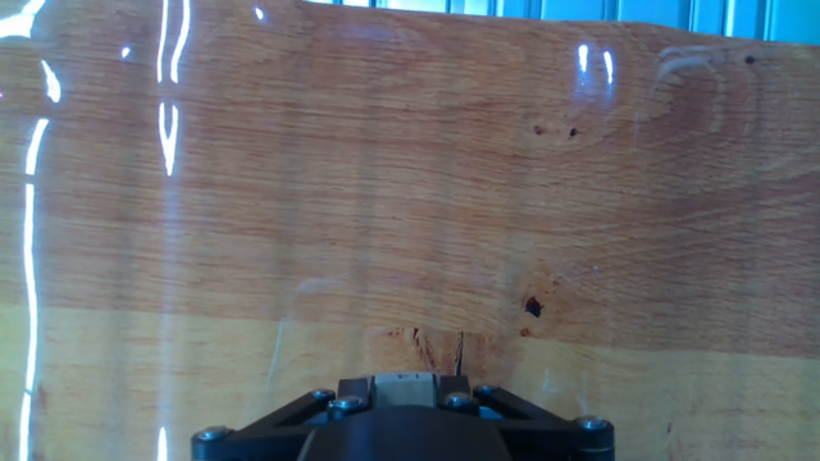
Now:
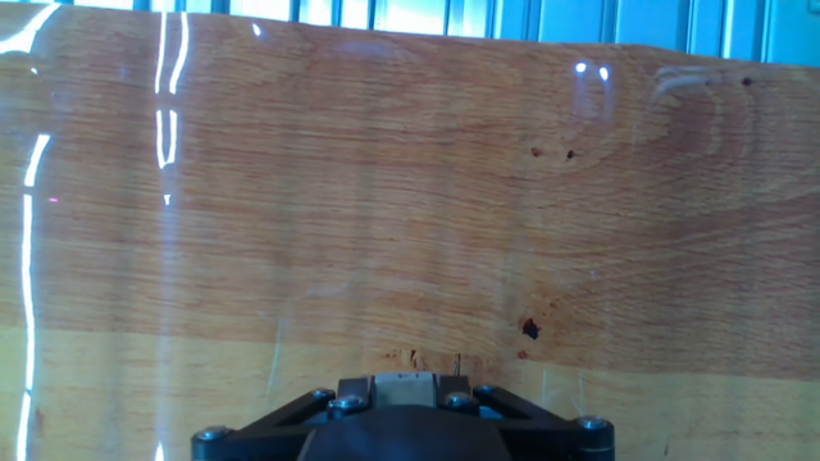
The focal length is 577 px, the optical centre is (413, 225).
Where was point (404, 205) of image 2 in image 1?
[406, 183]
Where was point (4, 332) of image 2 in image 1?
[6, 310]
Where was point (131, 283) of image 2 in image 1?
[134, 262]
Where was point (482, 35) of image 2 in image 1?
[484, 12]
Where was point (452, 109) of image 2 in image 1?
[455, 87]
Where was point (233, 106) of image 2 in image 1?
[235, 85]
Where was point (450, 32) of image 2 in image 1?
[452, 9]
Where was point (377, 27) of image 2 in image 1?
[379, 5]
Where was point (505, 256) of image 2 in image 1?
[508, 235]
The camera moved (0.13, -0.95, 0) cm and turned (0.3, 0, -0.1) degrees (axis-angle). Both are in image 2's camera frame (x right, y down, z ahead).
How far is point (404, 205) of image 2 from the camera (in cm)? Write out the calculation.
In image 1: (406, 183)
Lens distortion: small
Without the rotation = (406, 183) rotated by (-0.3, 0, 0.1) degrees = (406, 186)
Shift in y = 186 - 205 = -19 px
Pixels from centre = 186 - 225 = -39 px
Depth = (focal length · move down - pixels from centre · move ahead) / shift = (577 · (-0.95) - (-39) · 0) / (-19) = (-548.15 - 0) / (-19) = -548.15 / (-19) = 28.8 cm
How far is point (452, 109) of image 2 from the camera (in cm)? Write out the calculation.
In image 1: (455, 87)
Lens distortion: small
Without the rotation = (455, 87) rotated by (-0.3, 0, 0.1) degrees = (455, 90)
Shift in y = 90 - 109 = -19 px
Pixels from centre = 90 - 225 = -135 px
Depth = (focal length · move down - pixels from centre · move ahead) / shift = (577 · (-0.95) - (-135) · 0) / (-19) = (-548.15 - 0) / (-19) = -548.15 / (-19) = 28.8 cm
